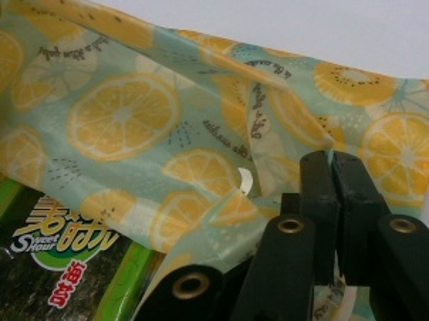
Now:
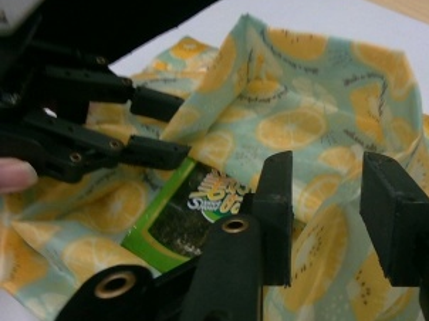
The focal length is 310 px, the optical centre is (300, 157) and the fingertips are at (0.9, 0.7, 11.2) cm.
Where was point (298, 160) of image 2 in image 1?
[138, 173]
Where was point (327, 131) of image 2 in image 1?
[179, 122]
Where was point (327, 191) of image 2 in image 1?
[190, 209]
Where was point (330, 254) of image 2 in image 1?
out of view
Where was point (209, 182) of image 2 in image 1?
[42, 208]
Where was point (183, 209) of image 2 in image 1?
[9, 254]
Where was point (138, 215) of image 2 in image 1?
out of view
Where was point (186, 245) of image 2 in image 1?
[11, 308]
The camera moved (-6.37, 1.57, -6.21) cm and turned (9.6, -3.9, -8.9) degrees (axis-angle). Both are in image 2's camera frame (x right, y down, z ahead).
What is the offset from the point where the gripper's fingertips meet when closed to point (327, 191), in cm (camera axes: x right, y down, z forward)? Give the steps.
In image 1: (190, 209)
Lens distortion: small
With the camera's turn undone = (190, 209) rotated by (-9.6, 3.9, 8.9) degrees = (199, 246)
Shift in x = 199 - 327 = -128 px
Pixels from centre = 199 - 300 = -101 px
Depth = (focal length * move right - pixels from centre * move ahead) / shift = (310 * (-6.37) - (-101) * (-6.21)) / (-128) = (-1974.7 - 627.21) / (-128) = -2601.91 / (-128) = 20.3 cm
Right of the camera = (x - centre x) * depth / focal length = (327 - 300) * 20.3 / 310 = 1.8 cm
Down from the camera = (y - centre y) * depth / focal length = (191 - 157) * 20.3 / 310 = 2.2 cm
From the fingertips = (right, down, depth) - fingertips = (1.8, 2.2, 20.3) - (0.9, 0.7, 11.2) = (0.9, 1.5, 9.1) cm
Between the fingers? no
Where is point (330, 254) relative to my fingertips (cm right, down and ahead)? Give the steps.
In image 1: out of view, so can't triangulate
Depth by eye ~ 13.1 cm
Right of the camera = (x - centre x) * depth / focal length = (330 - 300) * 13.1 / 310 = 1.3 cm
Down from the camera = (y - centre y) * depth / focal length = (254 - 157) * 13.1 / 310 = 4.1 cm
From the fingertips = (right, down, depth) - fingertips = (1.3, 4.1, 13.1) - (0.9, 0.7, 11.2) = (0.4, 3.4, 1.9) cm
Between the fingers? no
